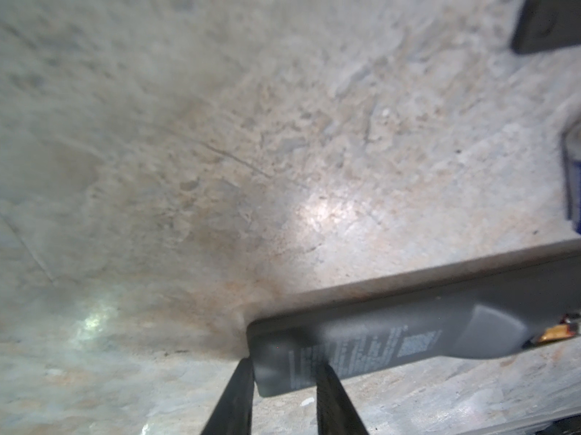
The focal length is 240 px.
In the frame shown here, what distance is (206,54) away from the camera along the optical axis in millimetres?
45

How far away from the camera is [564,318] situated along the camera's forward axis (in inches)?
3.80

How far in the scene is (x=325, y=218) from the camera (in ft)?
0.227

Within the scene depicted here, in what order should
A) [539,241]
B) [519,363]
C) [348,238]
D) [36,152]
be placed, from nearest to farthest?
[36,152] < [348,238] < [539,241] < [519,363]

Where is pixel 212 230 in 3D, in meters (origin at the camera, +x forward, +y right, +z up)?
(0.063, -0.021, -0.003)

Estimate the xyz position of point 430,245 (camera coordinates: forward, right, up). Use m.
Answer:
(0.085, 0.048, -0.009)

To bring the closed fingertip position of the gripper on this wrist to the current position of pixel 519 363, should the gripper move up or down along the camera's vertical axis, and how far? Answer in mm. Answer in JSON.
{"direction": "down", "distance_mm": 37}

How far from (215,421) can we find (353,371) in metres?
0.059

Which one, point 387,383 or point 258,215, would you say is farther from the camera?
point 387,383

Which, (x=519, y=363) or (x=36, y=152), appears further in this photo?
(x=519, y=363)

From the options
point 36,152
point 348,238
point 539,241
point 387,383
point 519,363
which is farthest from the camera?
point 519,363

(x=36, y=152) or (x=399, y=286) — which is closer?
(x=36, y=152)

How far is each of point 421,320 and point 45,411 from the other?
5.75 inches

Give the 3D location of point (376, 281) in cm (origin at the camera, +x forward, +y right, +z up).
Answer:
(8.9, 3.1, -2.2)

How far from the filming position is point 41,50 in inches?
1.55

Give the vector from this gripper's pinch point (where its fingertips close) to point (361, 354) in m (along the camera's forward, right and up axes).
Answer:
(-0.001, 0.031, 0.008)

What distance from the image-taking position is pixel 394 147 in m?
0.063

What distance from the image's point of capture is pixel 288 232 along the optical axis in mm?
69

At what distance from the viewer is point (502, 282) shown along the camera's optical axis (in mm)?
89

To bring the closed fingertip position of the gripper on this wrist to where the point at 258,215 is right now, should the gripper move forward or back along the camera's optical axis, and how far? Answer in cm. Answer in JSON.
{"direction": "back", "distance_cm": 2.7}

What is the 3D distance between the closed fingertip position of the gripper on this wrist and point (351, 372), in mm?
30

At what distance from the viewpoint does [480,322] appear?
0.305 ft

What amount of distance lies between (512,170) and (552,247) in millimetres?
52

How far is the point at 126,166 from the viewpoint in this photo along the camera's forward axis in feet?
0.167

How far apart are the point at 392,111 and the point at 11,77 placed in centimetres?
7.2

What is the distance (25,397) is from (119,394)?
3.0cm

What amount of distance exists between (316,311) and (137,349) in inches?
2.47
